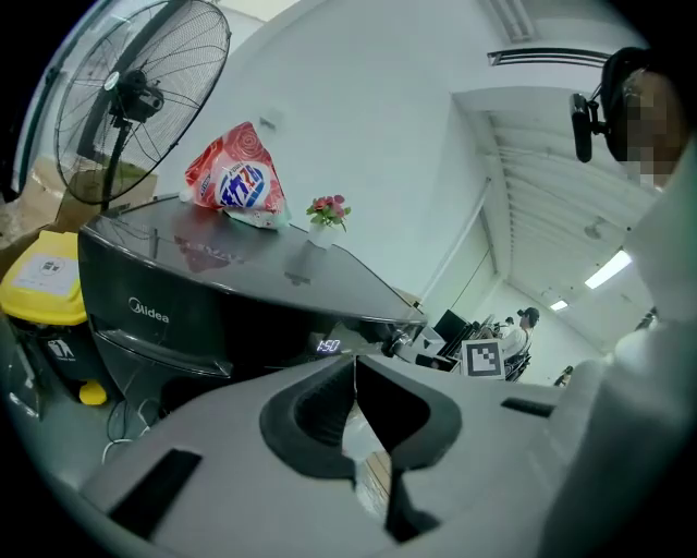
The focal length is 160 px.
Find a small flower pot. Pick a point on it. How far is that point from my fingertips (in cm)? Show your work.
Where the fingertips would meet: at (363, 351), depth ≈ 11.0 cm
Small flower pot: at (322, 235), depth ≈ 46.2 cm
Ahead = object depth − fingertip depth = 46.2 − 11.0 = 35.2 cm
Right of the fingertips ≈ -9.2 cm
Down from the fingertips ≈ -17.1 cm
Total distance = √(ahead² + right² + down²) = √(35.2² + (-9.2)² + (-17.1)²) = 40.2 cm
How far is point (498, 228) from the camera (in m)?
2.371
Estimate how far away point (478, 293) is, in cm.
376.6
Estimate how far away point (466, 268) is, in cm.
268.2
